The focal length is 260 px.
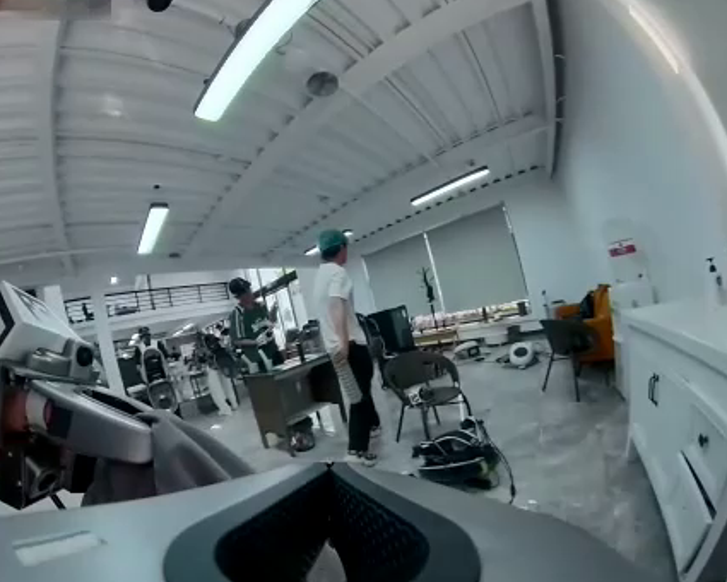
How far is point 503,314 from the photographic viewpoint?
4.336m

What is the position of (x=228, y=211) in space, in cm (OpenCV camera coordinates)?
(-163.1, -103.1, 293.9)

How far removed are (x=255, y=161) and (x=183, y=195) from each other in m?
0.957

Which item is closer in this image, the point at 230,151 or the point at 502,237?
the point at 230,151

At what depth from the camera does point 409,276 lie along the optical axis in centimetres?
472.3

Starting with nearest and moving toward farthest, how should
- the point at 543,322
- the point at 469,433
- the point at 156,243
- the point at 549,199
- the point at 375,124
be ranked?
1. the point at 469,433
2. the point at 543,322
3. the point at 375,124
4. the point at 156,243
5. the point at 549,199

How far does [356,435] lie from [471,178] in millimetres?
3343

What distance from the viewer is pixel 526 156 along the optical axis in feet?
11.888

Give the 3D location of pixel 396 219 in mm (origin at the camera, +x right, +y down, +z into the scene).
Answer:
(595, -1299, 4753)

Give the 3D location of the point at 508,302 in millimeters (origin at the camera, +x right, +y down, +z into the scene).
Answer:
(2498, 127, 4211)

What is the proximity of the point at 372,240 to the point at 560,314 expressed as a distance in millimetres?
3413

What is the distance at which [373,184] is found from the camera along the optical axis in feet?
12.424

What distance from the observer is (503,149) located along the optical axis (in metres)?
3.350

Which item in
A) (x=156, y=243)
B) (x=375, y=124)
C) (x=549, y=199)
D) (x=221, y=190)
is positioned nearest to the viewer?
(x=375, y=124)

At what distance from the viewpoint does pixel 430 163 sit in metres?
3.393

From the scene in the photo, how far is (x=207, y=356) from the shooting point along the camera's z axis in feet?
10.632

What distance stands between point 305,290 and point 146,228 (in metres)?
2.759

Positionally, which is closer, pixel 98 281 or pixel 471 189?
pixel 98 281

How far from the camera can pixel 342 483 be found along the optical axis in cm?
7.9

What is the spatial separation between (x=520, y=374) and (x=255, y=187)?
3569 millimetres

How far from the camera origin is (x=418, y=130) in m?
2.740

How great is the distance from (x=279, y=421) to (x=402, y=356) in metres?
1.169

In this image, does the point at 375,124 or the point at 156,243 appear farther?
the point at 156,243
